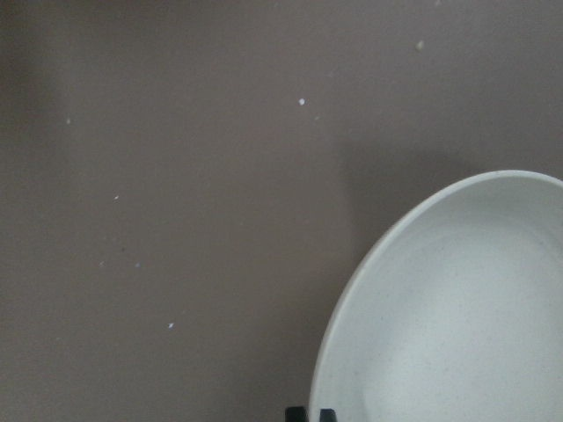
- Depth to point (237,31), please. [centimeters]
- 21.2 cm
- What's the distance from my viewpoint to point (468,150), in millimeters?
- 221 mm
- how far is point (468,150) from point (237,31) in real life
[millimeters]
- 138 mm
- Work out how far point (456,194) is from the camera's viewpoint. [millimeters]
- 181 mm
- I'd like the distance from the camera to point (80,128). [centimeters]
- 20.6 cm
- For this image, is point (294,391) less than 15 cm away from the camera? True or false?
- false
